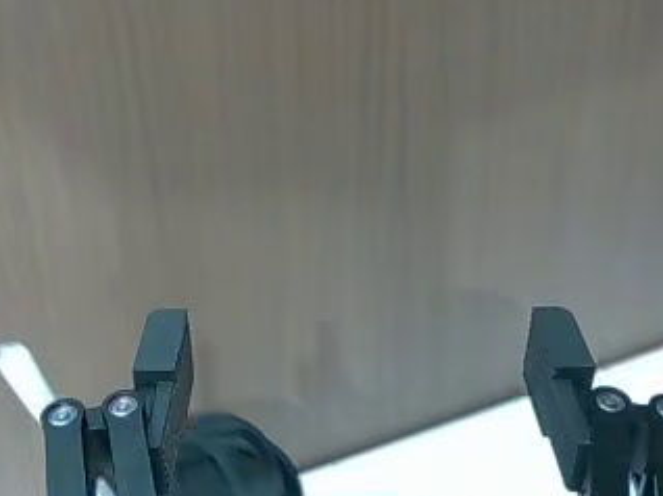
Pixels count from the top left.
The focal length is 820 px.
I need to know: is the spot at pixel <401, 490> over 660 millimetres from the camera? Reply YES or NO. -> NO
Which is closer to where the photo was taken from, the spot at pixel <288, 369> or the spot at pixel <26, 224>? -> the spot at pixel <26, 224>
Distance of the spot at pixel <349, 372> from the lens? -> 426 millimetres
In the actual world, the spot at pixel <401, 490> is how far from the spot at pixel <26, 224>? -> 257 millimetres
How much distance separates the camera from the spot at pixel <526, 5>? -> 368 millimetres
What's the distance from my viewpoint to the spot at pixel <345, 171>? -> 370 millimetres
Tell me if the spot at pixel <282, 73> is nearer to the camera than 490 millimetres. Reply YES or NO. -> YES
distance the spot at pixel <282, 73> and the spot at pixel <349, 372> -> 164 millimetres
